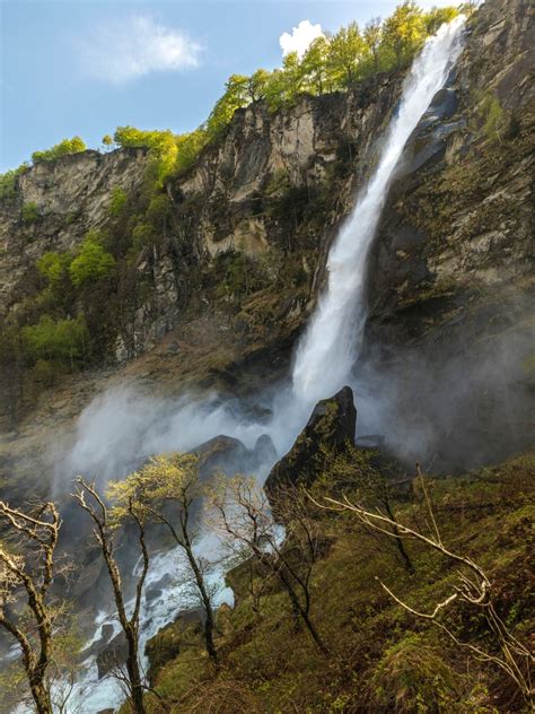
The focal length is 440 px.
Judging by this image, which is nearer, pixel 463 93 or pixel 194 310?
pixel 463 93

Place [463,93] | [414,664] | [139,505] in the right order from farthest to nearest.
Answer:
1. [463,93]
2. [139,505]
3. [414,664]

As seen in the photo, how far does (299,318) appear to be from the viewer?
3644 centimetres

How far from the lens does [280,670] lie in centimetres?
1093

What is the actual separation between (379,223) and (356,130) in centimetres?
1760

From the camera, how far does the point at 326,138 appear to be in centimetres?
4194

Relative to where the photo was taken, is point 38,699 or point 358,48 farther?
point 358,48

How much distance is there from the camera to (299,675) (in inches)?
390

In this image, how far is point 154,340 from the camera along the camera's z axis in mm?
46406

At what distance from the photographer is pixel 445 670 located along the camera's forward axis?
4379 millimetres

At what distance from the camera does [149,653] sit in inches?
709

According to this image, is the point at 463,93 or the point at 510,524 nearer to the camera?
the point at 510,524

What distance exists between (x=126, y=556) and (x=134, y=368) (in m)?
21.2

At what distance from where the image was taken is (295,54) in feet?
154

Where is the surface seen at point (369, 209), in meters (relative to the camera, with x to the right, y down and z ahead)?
(7.32, -10.55, 31.34)

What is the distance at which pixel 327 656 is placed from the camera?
9859 mm

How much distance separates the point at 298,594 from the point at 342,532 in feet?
8.85

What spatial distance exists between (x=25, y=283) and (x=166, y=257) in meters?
27.0

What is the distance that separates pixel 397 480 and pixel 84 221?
64.7 m

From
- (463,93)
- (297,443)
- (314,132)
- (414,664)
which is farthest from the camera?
(314,132)

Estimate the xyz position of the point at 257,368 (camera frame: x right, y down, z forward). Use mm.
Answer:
(-850, 1050, 38781)

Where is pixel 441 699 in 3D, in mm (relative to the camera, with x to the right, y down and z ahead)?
(1630, 3202, 4090)

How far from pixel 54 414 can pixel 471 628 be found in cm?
4375
